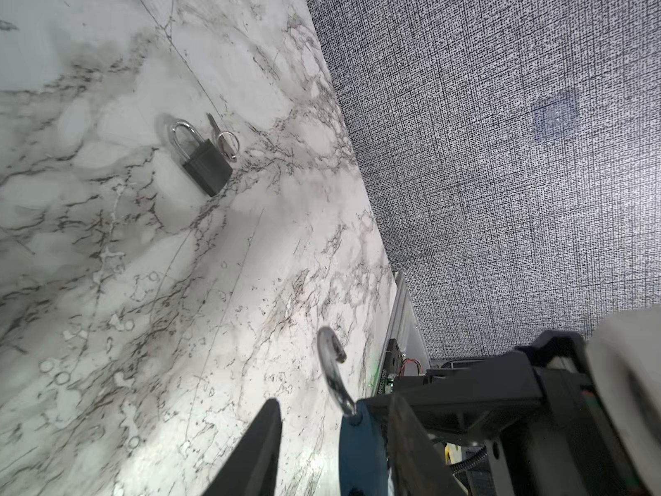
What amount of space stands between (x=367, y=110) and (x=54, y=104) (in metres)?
0.52

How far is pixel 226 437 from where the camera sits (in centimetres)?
18.8

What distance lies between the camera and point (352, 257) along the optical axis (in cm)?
43.6

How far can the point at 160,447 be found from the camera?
0.15m

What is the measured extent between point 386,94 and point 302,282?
42.3cm

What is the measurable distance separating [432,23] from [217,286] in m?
0.54

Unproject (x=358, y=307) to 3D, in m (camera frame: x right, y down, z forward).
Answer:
(0.043, 0.086, 0.419)

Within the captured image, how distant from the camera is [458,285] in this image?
655 mm

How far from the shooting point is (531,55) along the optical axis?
45.5 centimetres

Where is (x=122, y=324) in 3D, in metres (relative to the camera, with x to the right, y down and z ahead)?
(-0.112, 0.039, 0.149)

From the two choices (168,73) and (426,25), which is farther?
(426,25)

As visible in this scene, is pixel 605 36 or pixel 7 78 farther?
pixel 605 36

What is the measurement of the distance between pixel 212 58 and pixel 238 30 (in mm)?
70

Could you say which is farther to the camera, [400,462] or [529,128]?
[529,128]

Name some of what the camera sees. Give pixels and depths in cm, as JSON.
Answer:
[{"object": "blue padlock", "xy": [358, 451], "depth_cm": 10.9}]

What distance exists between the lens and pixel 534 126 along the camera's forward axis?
489mm

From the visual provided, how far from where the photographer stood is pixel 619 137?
45.7cm

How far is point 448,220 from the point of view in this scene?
60.4 centimetres
